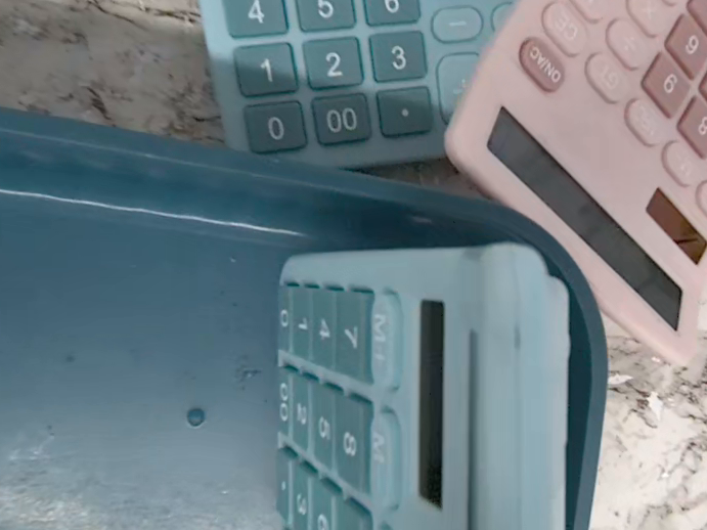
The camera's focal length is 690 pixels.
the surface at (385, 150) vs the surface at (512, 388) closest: surface at (512, 388)
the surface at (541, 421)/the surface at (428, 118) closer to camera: surface at (541, 421)
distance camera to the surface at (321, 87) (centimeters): 23.5
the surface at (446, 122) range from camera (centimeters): 24.0
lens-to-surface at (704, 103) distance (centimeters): 23.2
